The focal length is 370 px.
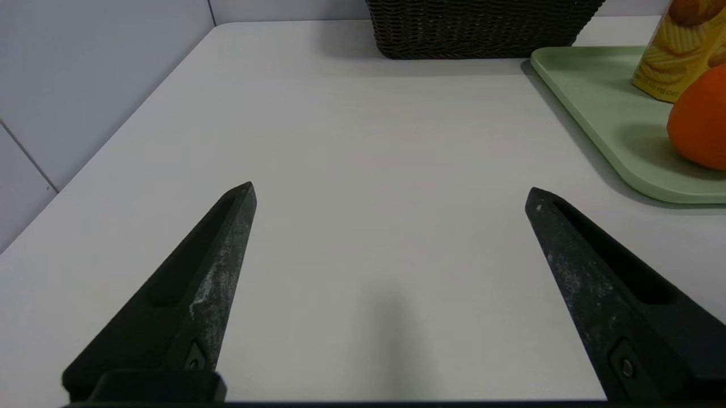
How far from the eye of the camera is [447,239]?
0.756 ft

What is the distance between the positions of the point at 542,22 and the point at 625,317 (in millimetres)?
422

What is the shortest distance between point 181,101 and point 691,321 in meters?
0.416

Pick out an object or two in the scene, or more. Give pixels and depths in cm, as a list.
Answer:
- dark basket (482,28): 40.6 cm
- orange (700,121): 25.3 cm

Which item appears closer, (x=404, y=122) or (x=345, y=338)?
(x=345, y=338)

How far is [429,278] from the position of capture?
8.27 inches

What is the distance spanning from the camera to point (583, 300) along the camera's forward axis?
0.093 meters

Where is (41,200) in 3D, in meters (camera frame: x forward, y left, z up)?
(0.264, 0.235, 0.005)

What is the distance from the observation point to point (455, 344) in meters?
0.181

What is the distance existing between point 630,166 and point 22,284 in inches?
16.42

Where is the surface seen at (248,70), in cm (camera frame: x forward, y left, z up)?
(43.0, 13.4, 16.0)

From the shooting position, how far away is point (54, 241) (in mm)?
235

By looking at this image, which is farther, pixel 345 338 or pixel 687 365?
pixel 345 338

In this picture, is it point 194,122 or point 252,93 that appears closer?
point 194,122

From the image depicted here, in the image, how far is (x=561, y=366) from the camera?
0.172 m

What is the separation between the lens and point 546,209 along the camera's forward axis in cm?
11.1

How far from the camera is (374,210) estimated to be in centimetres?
25.1

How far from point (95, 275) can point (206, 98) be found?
226mm
